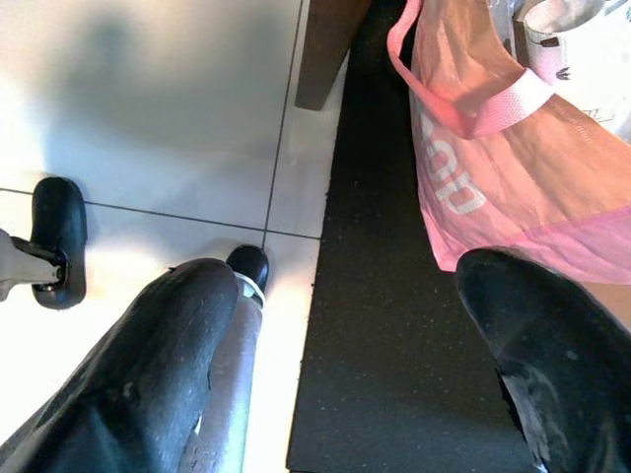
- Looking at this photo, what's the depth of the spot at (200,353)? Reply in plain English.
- Close to 3.2in.
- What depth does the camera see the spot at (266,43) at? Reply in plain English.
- It's about 24.7in away.
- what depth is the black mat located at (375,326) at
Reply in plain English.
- Estimated at 26.3in.
